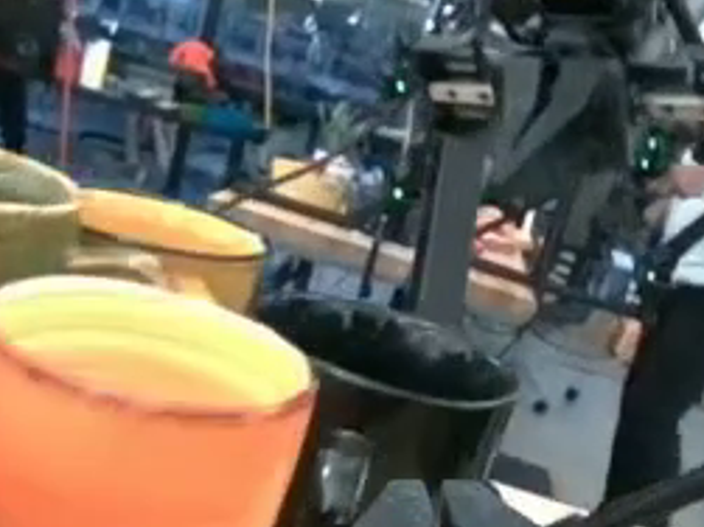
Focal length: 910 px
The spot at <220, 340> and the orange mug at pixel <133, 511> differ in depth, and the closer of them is the orange mug at pixel <133, 511>.
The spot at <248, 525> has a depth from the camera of 22.4 cm.
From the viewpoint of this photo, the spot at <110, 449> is 20.1 cm away.
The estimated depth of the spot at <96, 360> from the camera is 24.5 cm.
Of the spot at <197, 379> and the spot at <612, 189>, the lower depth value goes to the spot at <197, 379>.
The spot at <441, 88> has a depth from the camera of 51.8 cm.
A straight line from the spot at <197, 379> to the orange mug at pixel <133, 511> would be 5.1 cm long.
